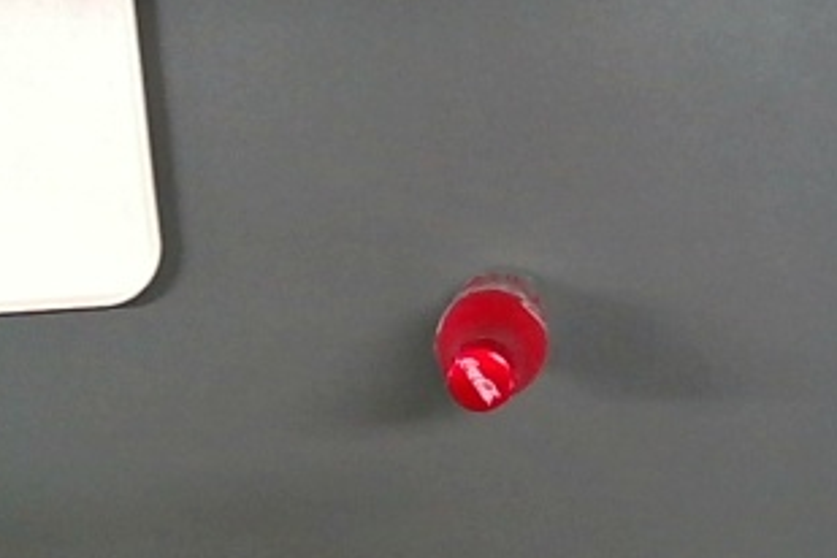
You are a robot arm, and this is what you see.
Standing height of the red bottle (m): 0.18
